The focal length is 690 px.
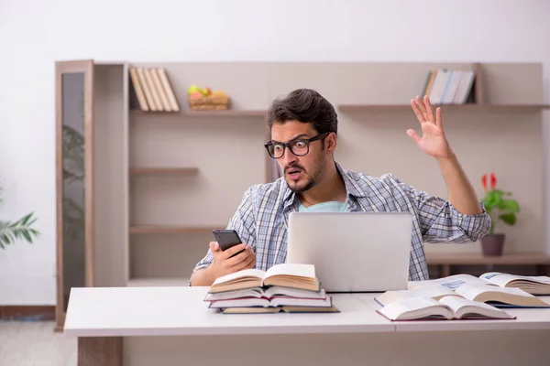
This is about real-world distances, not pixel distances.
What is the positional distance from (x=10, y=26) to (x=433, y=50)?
3.13m

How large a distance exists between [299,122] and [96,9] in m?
3.11

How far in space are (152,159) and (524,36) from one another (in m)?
2.89

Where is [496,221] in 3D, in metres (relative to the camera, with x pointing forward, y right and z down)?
(4.70, 1.52, 0.27)

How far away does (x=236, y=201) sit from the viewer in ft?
15.5

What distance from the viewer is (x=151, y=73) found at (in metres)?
4.59

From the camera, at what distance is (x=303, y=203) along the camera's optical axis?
2.59 metres

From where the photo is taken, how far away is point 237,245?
209 centimetres

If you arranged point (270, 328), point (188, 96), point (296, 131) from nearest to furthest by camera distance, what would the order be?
point (270, 328), point (296, 131), point (188, 96)

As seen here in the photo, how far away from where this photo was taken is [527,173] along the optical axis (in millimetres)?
4734

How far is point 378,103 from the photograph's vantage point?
4699 millimetres

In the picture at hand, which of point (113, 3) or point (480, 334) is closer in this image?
point (480, 334)

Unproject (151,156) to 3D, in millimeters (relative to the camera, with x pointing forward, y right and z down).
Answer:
(4699, -845, -185)

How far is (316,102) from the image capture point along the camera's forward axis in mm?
2469

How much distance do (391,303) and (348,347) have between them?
0.15m

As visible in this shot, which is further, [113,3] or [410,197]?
[113,3]

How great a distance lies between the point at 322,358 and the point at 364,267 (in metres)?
0.38

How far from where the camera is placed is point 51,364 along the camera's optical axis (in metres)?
3.86

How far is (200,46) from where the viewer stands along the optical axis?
16.5ft

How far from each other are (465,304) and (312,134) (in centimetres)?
101

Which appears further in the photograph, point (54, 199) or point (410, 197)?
point (54, 199)

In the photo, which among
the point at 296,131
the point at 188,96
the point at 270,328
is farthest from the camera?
the point at 188,96

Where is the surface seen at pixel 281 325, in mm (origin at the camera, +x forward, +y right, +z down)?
(1535, 15, 319)
